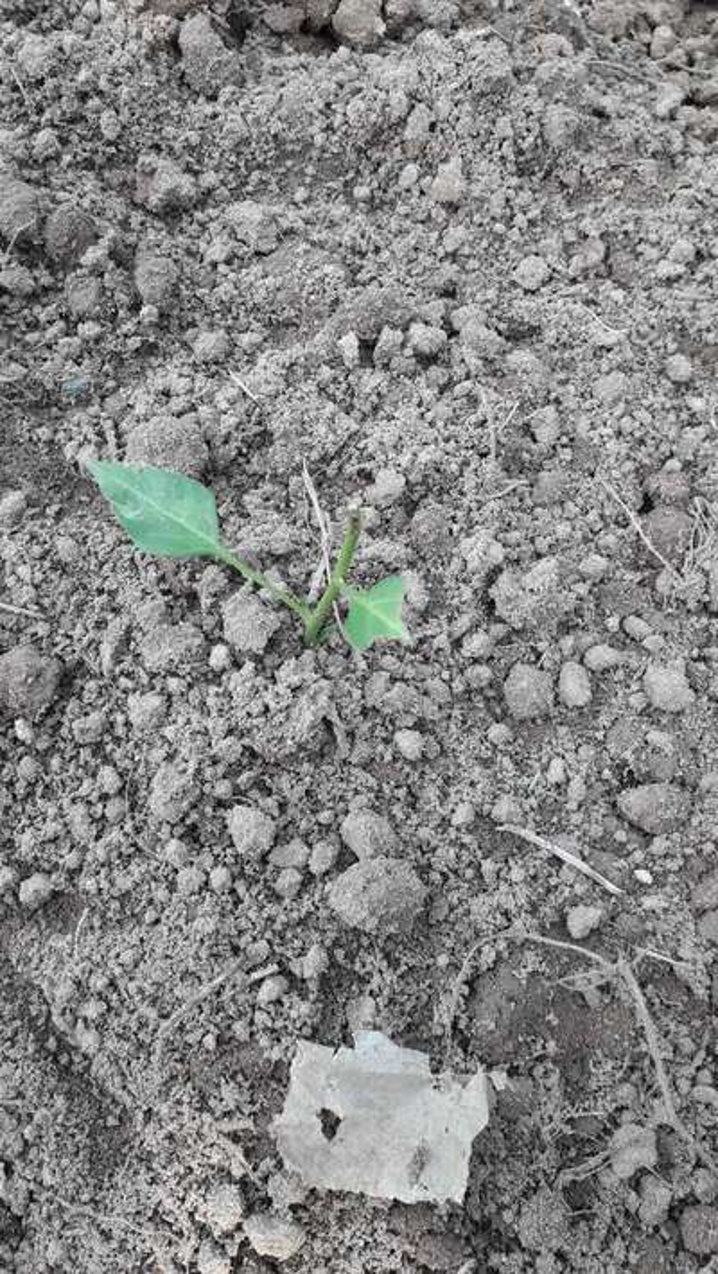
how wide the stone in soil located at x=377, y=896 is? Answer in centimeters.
3.9 cm
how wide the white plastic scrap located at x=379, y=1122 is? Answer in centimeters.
About 7.3 cm, judging by the image.
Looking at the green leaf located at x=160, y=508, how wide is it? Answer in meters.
About 0.035 m across.
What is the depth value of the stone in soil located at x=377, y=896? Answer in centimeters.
Maybe 73.0 cm.
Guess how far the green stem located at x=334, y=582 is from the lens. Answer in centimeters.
That's 74.5 cm.
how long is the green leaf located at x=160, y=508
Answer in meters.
0.065 m.
